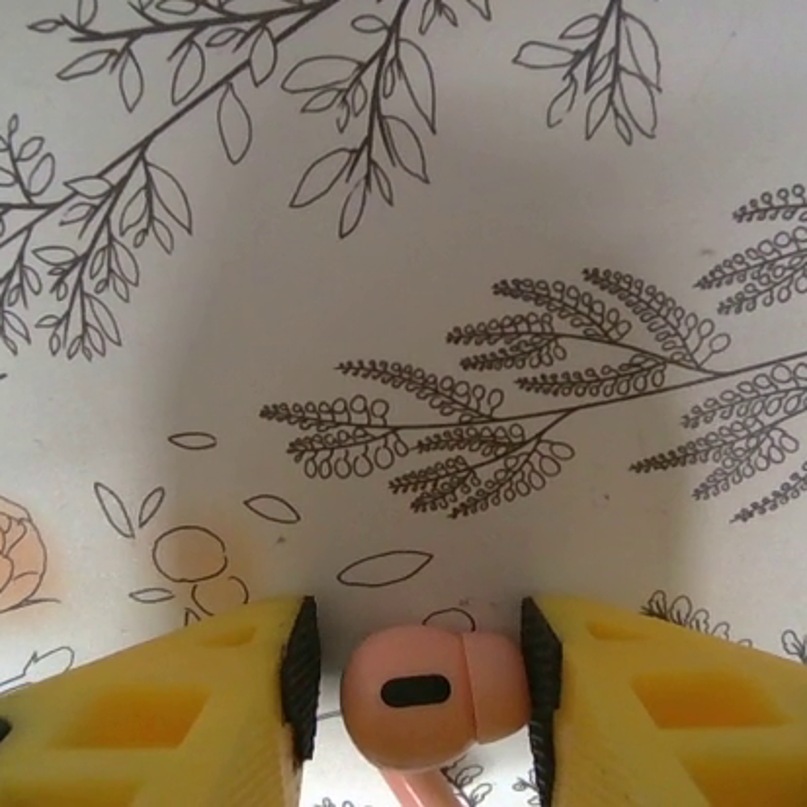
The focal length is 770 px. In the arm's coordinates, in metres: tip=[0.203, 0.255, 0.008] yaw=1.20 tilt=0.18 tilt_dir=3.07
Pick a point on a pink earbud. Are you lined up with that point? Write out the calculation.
Pink earbud: at (436, 696)
Spot straight below the gripper: (421, 628)
Error right in the image ~ 0.002 m
Error up in the image ~ -0.002 m
Image right, in the arm's axes = (cos(yaw), sin(yaw)) = (cos(1.20), sin(1.20)) = (0.362, 0.932)
Image up, in the arm's axes = (-sin(yaw), cos(yaw)) = (-0.932, 0.362)
Move = error right * image right + error up * image up = 0.002 * (0.362, 0.932) + (-0.002) * (-0.932, 0.362) = (0.003, 0.001) m
New position = tip + move = (0.203, 0.255) + (0.003, 0.001) = (0.206, 0.256) m
Distance to move = sqrt(0.003**2 + 0.001**2) = 0.003 m
Lined up (within 0.02 m)? 0.003 < 0.02, so yes
